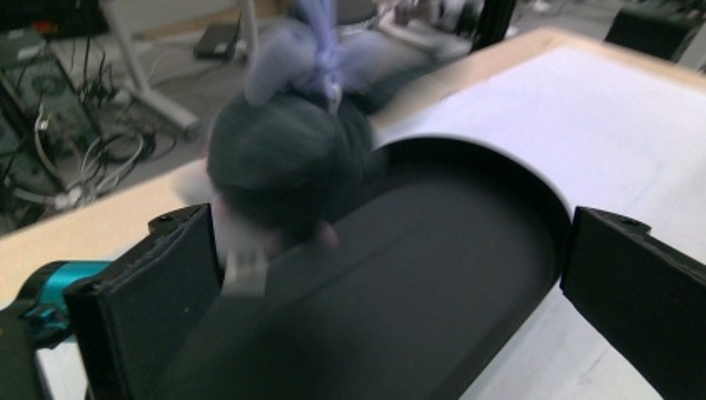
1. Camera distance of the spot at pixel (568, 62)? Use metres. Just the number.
0.489
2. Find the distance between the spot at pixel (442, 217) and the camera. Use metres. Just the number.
0.273
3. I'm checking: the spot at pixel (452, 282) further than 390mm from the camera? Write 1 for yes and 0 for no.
0
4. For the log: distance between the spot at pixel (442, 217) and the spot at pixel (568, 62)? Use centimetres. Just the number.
37.2
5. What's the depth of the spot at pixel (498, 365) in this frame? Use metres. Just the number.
0.197
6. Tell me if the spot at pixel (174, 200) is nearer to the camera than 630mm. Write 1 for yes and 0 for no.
1
